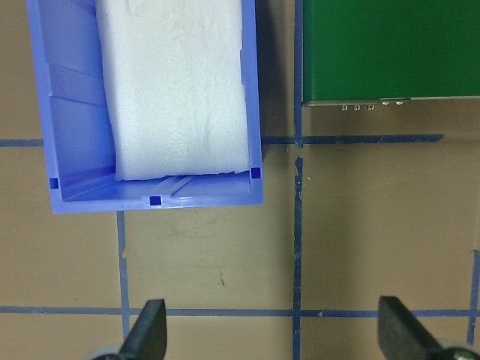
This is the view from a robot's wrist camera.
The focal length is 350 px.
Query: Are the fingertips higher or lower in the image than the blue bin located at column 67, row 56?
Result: lower
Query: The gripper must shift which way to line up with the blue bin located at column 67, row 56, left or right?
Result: left
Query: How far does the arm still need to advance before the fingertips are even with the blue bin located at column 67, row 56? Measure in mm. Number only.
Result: 204
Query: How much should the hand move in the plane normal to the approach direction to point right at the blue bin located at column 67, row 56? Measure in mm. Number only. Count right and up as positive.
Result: -188, 160
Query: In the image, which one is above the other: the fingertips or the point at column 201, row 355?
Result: the fingertips
